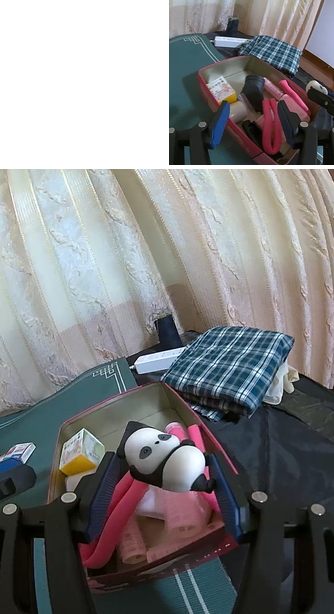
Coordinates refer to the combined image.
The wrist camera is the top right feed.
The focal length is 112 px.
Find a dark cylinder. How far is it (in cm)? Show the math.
Position in the image: (253, 89)
Endpoints: (251, 106), (254, 74)
Size in the image = sqrt((254 - 251)**2 + (106 - 74)**2) = 32 px
True size ~ 7.2 cm
Depth = focal length * true size / size in the image = 112 * 7.2 / 32 = 25.2 cm
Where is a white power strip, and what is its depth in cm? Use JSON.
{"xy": [229, 41], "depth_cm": 44.6}
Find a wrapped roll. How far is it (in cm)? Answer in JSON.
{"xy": [237, 110], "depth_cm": 18.8}
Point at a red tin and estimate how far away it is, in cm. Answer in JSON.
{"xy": [207, 91], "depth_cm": 19.6}
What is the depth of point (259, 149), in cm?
12.6
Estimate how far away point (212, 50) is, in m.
0.398
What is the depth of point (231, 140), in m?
0.182
